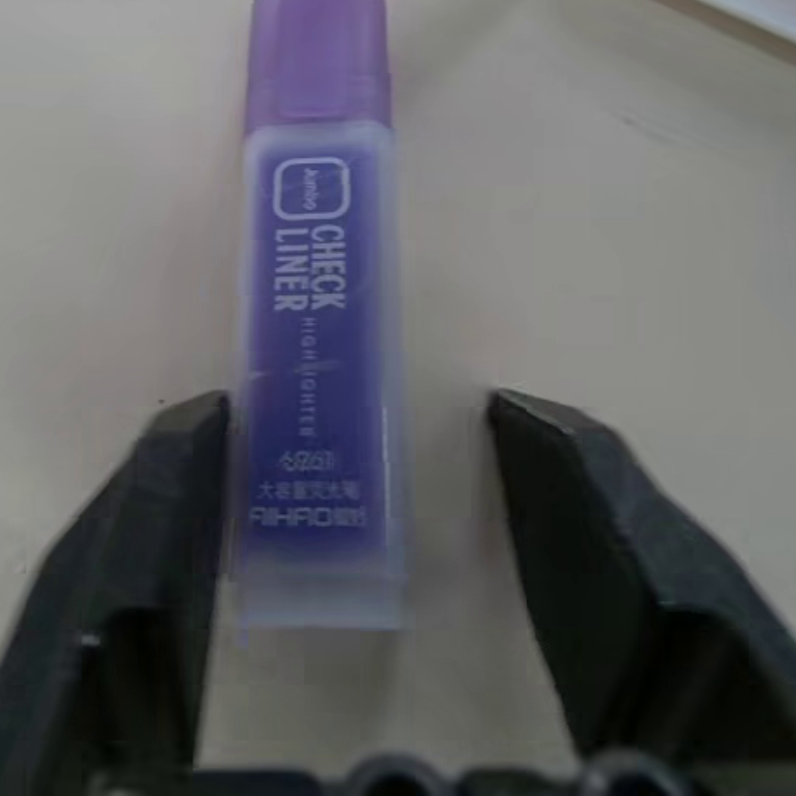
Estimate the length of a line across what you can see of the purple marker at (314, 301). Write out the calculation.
Real size ≈ 2.1 cm
Edge pixels: (249, 301), (395, 301)
Apparent size = 395 − 249 = 146 px
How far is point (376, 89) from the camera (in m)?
0.110
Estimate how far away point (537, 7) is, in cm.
13.1
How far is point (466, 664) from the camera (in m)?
0.088
